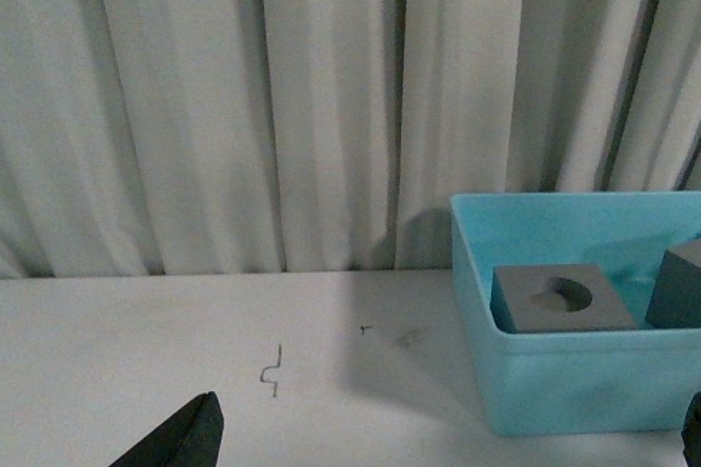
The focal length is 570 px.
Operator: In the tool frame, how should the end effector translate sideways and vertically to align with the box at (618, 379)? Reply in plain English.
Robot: Move the gripper 153mm right and 190mm down.
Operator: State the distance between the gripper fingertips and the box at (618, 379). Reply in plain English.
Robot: Distance is 337mm.
